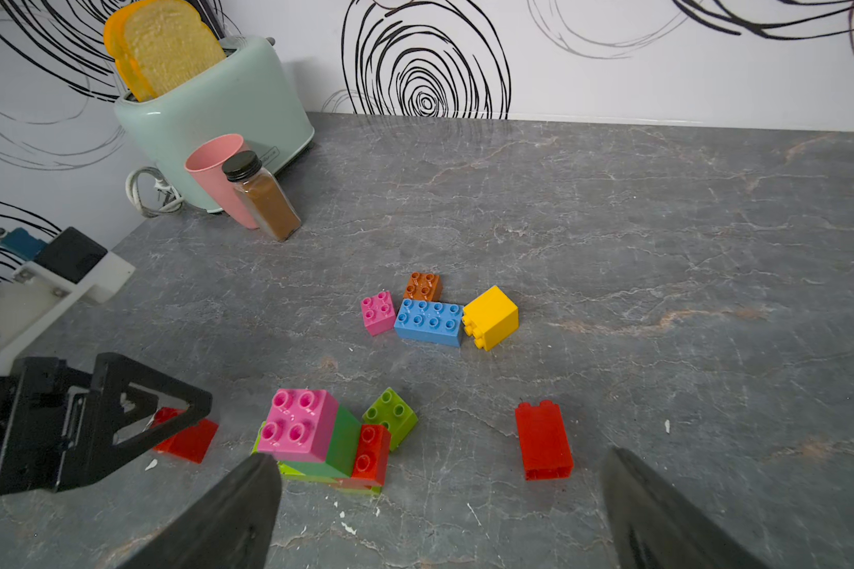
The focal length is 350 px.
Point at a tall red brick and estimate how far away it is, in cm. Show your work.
Location: (543, 441)
Edges: (519, 444), (567, 436)
Span in the image = √((567 − 519)² + (444 − 436)²) = 49 px
Actual span ≈ 3.3 cm
Distance from the camera = focal length × actual span / span in the image = 350 × 3.3 / 49 = 23.6 cm
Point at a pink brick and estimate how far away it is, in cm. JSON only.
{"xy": [303, 428], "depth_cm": 18.1}
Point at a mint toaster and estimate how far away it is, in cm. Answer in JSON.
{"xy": [212, 112], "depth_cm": 46.3}
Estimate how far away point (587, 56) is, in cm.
45.4
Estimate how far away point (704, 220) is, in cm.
35.8
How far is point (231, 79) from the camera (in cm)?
47.2
